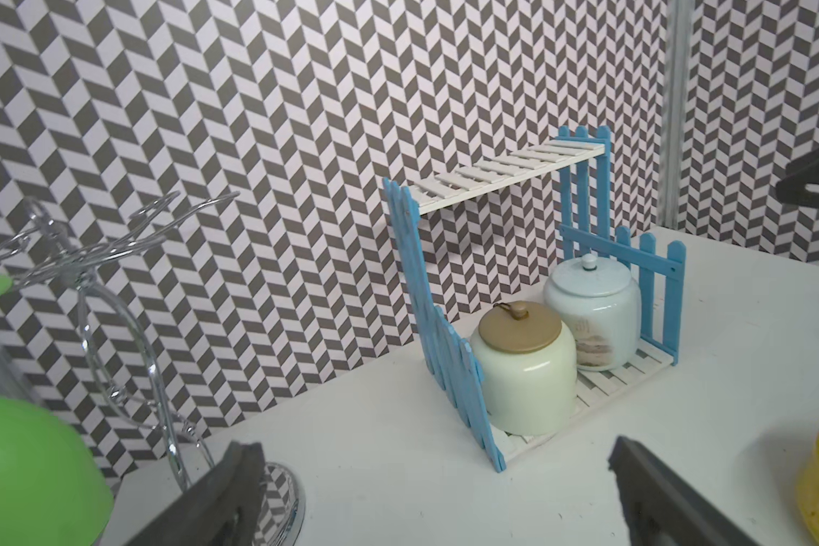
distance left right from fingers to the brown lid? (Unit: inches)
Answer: right: 4.6 inches
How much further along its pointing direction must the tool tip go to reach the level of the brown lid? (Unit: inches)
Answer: 10.9 inches
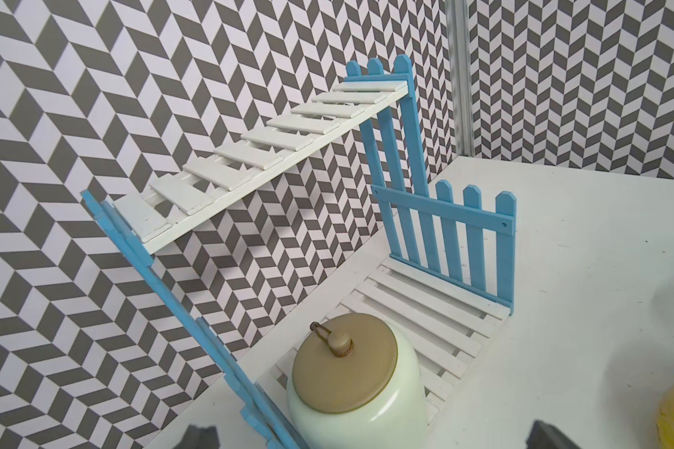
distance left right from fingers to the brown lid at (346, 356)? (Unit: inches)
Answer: left: 0.4 inches
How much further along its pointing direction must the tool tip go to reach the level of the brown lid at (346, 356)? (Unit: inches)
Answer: 6.3 inches
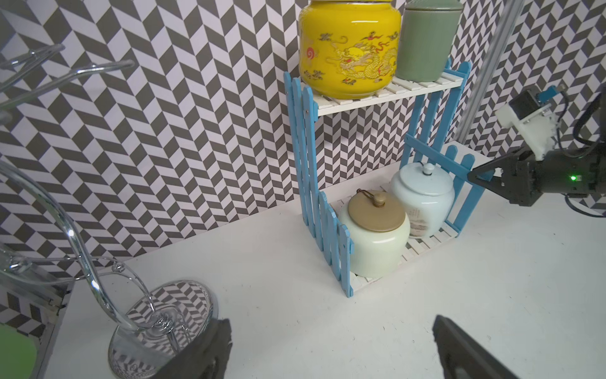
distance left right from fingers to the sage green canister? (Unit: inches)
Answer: right: 6.0 inches
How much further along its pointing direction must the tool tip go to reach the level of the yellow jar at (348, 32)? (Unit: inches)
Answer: 8.6 inches
